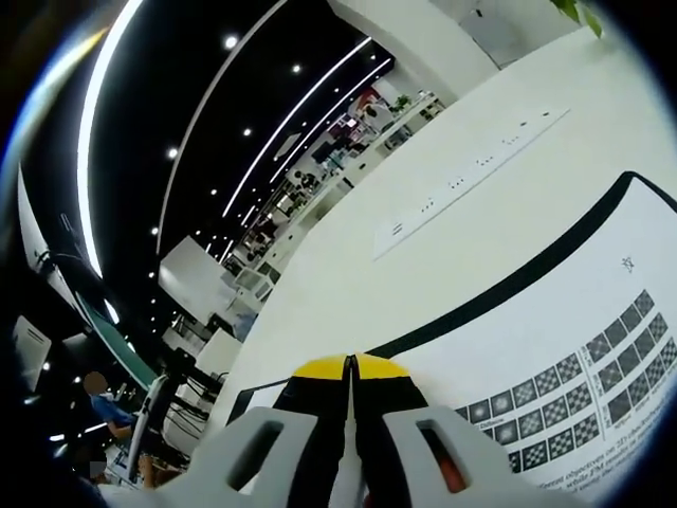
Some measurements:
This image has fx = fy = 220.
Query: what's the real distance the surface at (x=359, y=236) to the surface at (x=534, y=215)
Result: roughly 29.0 cm
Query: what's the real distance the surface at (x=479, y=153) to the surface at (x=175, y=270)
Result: roughly 491.7 cm
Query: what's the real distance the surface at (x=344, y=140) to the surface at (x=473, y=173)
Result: roughly 489.5 cm
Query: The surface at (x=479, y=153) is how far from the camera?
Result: roughly 22.6 cm
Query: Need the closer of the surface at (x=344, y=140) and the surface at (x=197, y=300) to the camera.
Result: the surface at (x=197, y=300)
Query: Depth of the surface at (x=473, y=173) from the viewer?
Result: roughly 21.1 cm
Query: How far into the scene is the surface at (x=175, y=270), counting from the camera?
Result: roughly 352.6 cm
